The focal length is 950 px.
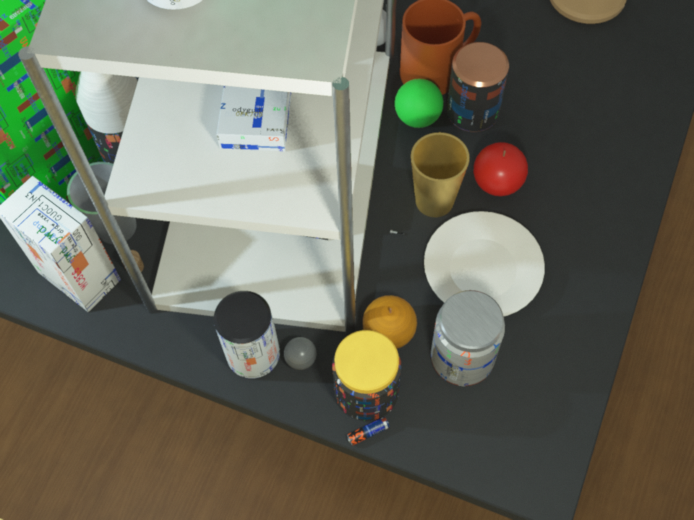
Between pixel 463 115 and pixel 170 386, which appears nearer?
pixel 463 115

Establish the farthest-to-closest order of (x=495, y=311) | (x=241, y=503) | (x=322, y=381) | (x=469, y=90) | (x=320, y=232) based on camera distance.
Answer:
(x=241, y=503)
(x=469, y=90)
(x=322, y=381)
(x=495, y=311)
(x=320, y=232)

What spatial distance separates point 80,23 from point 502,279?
64.7 cm

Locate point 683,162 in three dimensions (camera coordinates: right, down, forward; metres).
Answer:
(0.830, -0.240, 2.345)

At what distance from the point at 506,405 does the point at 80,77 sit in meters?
0.639

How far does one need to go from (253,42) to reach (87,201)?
21.38 inches

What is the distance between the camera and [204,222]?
0.987m

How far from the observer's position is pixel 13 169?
1.172 metres

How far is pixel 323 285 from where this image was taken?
3.967 feet

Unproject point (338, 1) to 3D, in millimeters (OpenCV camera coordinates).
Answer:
(-7, -214, 786)

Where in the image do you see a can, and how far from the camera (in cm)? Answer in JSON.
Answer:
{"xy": [247, 334], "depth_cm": 106.7}

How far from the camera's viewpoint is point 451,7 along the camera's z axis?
1.301 m

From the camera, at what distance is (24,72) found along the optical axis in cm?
108.2

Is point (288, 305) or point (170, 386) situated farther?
point (170, 386)

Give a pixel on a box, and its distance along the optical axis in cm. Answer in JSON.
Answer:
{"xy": [59, 243], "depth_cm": 107.7}

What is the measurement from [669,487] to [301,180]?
1344mm

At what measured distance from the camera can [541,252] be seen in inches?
48.20

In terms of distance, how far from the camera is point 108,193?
99.2cm

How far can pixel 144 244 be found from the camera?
126.1cm
